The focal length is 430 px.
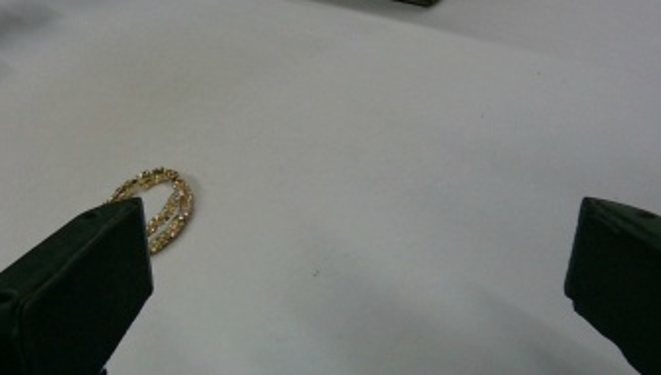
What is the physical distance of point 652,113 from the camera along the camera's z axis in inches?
6.28

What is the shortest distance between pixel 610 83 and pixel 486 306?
4.39 inches

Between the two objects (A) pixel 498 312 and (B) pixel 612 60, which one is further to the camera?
(B) pixel 612 60

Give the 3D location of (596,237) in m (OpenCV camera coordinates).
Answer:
(0.050, 0.009, 0.081)

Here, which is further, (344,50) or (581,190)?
(344,50)

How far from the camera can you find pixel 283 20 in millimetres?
266

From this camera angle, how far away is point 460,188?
0.512 feet

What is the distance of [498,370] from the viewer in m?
0.115

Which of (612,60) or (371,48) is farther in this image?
(371,48)

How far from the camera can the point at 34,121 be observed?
255mm

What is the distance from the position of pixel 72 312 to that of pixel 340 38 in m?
0.207

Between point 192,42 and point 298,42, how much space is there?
0.258ft

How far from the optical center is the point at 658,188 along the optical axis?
14.0cm

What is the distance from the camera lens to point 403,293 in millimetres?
135

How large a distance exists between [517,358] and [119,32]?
0.329 metres

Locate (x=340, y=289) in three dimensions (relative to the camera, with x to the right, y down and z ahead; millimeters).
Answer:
(3, 33, 140)

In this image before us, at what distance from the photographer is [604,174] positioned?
147 millimetres

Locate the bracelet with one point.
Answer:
(158,206)
